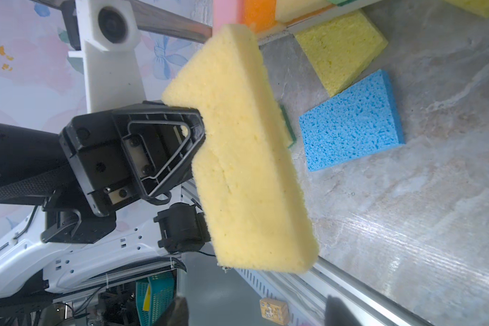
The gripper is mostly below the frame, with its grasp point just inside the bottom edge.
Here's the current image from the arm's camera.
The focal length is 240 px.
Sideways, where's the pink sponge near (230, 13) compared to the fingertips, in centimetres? 4.4 cm to the left
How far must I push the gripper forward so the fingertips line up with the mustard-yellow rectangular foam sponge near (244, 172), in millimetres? roughly 56 mm
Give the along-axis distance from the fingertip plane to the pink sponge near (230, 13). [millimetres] roughly 330 mm
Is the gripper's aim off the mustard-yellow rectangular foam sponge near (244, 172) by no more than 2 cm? no
